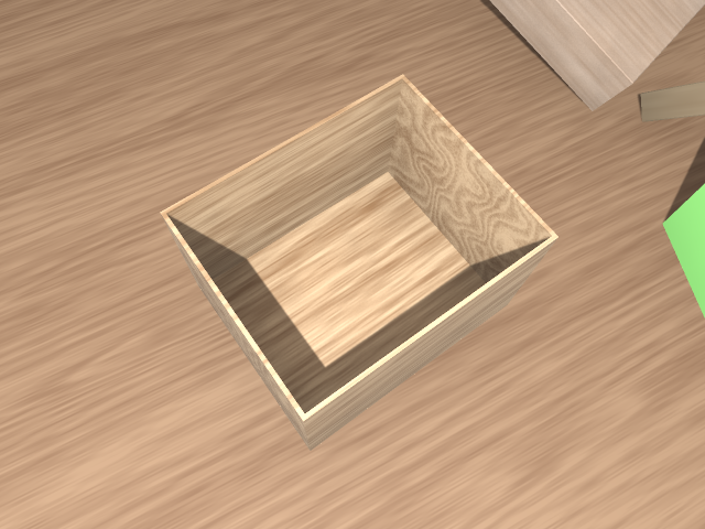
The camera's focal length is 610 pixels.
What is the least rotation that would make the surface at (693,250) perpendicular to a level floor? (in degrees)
0
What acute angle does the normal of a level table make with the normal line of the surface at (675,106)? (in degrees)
90
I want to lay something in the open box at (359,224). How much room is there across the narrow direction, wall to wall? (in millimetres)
94
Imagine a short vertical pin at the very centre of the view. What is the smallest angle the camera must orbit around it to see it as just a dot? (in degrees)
24
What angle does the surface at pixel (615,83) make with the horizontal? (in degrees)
90
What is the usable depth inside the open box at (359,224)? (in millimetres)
74
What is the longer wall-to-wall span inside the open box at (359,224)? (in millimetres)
116
